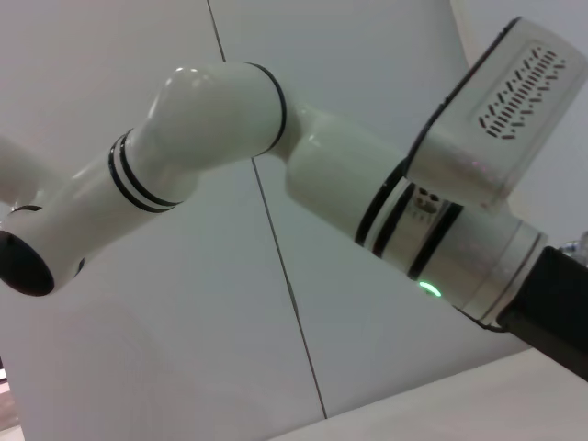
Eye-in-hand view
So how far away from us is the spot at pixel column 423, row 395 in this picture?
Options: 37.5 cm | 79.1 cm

79.1 cm

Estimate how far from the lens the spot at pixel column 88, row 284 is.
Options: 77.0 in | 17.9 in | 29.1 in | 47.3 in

29.1 in

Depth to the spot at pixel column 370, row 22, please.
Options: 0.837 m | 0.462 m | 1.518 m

0.837 m

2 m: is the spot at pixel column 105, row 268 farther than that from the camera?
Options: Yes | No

No

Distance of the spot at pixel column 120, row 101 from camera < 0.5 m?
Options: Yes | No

No

